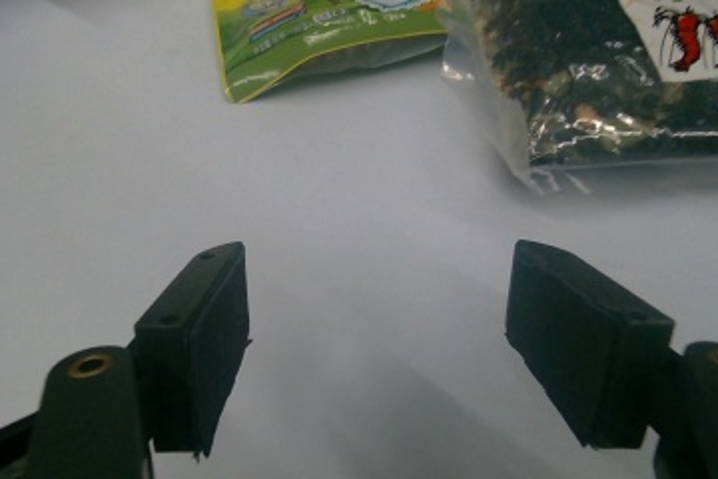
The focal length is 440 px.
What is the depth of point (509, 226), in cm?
16.0
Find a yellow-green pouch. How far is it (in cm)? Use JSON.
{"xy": [318, 34], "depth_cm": 21.8}
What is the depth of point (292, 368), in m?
0.133
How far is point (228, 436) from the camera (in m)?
0.122
